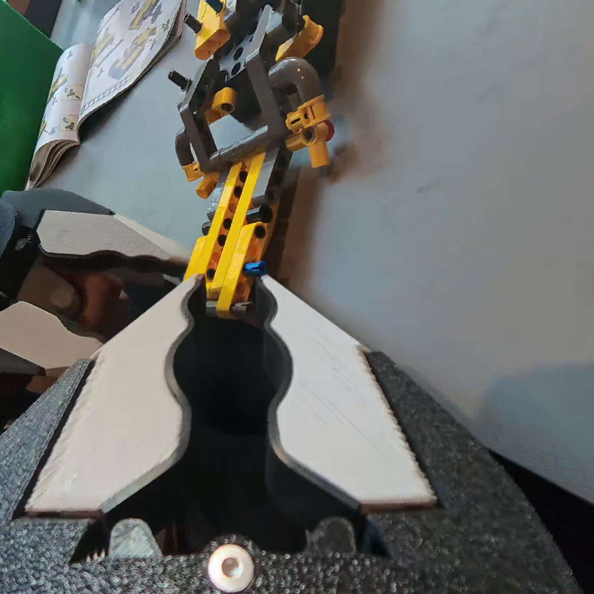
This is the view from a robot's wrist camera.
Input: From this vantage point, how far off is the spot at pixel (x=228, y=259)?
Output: Somewhere near 15 centimetres.
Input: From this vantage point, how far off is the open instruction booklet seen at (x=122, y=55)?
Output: Somewhere near 35 centimetres.
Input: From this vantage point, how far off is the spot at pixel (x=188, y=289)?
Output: Somewhere near 12 centimetres.
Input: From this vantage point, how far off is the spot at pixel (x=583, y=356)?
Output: Somewhere near 10 centimetres.
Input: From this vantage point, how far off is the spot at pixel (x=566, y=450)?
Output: Somewhere near 10 centimetres.
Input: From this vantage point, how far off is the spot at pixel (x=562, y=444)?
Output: Somewhere near 10 centimetres.
